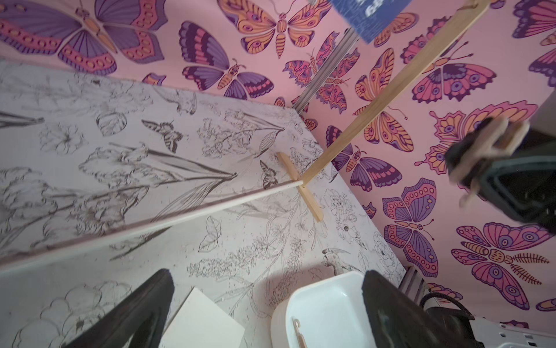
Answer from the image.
* **distance from fingertips to the wooden post @ (472, 11):** 43.6 centimetres
